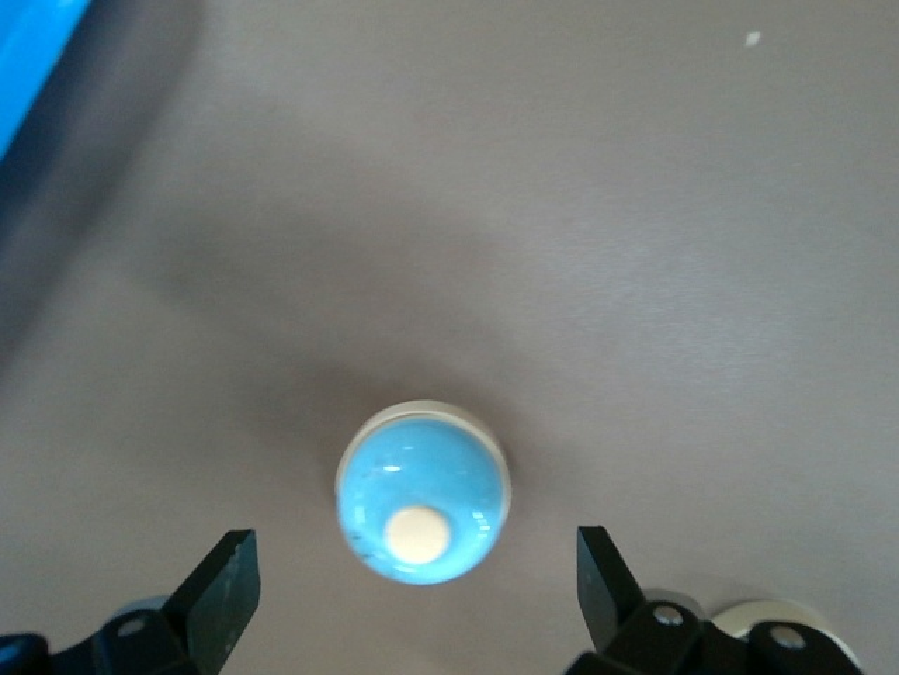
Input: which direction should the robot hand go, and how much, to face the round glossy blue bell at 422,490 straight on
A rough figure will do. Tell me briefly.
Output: 0 cm right and 1 cm up, roughly.
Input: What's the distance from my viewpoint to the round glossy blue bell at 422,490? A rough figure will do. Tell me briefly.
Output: 17 cm.
